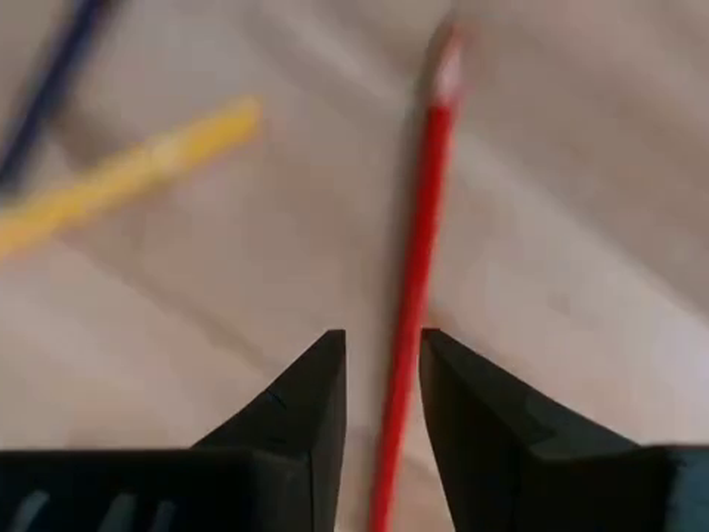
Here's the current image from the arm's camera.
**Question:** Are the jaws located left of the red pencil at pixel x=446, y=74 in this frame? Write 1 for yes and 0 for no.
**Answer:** 1

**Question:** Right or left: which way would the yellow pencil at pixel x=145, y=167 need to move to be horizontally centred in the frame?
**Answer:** Right.

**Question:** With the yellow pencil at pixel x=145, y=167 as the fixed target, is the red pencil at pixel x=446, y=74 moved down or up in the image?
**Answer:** Down.

